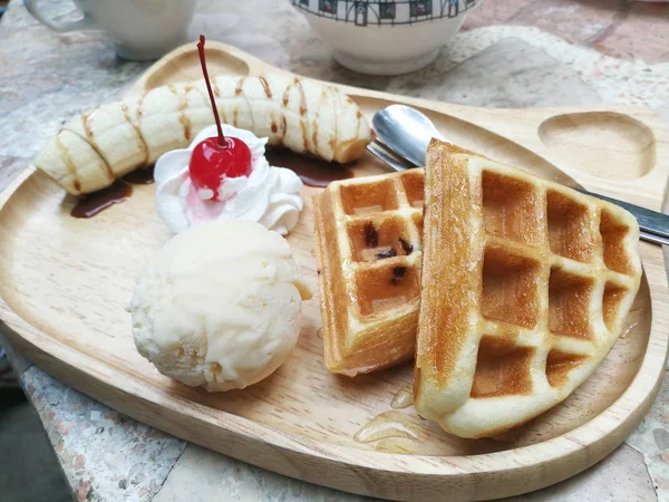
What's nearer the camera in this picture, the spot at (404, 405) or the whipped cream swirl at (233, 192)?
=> The spot at (404, 405)
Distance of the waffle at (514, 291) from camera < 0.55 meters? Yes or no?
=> Yes
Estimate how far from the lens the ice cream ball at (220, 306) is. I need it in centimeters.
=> 26.7 centimeters
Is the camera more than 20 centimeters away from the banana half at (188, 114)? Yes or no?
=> Yes
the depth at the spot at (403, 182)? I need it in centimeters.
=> 32.0 centimeters
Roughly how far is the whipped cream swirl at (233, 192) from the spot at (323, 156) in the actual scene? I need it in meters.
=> 0.049 meters
